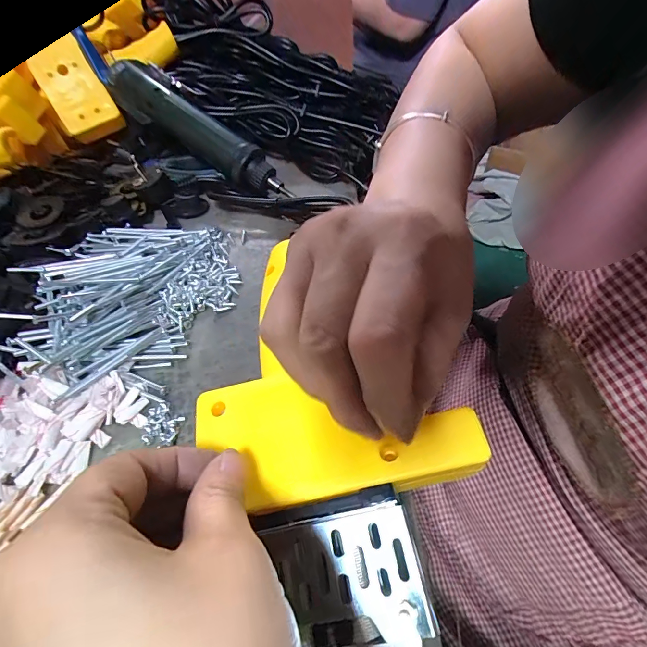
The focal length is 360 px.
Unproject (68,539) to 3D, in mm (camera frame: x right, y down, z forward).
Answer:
(-58, 49, 82)

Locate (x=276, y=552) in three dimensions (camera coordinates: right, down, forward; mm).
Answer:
(-20, 97, 153)

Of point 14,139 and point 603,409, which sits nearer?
point 603,409

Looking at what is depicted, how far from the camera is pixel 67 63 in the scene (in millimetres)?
383

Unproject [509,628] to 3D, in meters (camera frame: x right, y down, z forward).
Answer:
(0.142, 0.232, 0.277)

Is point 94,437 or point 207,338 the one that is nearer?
point 94,437

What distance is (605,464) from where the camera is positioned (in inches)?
7.09

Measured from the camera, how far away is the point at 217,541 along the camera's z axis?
0.10 m

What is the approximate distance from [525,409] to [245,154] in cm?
33.6

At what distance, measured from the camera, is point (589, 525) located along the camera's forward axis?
0.22 m

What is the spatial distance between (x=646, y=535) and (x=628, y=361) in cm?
8.4

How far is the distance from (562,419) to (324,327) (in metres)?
0.19

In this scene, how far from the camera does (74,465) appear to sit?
20.9 centimetres

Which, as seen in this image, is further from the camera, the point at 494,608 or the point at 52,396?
the point at 494,608

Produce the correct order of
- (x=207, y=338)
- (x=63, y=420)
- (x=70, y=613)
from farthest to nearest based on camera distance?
(x=207, y=338)
(x=63, y=420)
(x=70, y=613)

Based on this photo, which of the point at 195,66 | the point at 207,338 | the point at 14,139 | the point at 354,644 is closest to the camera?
the point at 354,644

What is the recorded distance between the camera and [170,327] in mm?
270

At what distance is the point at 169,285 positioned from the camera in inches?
11.41

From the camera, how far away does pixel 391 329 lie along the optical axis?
0.335ft

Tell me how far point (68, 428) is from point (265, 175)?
0.892ft

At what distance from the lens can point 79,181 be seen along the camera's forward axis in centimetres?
39.4

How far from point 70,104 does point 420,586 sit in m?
0.53

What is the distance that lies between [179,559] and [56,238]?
32.4cm
